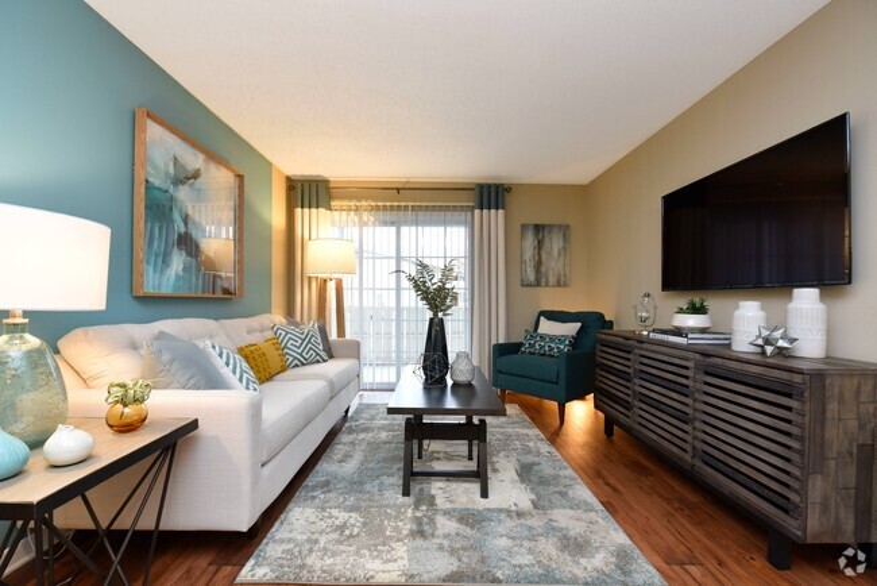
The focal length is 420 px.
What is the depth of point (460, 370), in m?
2.602
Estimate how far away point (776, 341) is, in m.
1.881
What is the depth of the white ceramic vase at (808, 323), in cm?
183.6
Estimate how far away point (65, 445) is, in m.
1.163
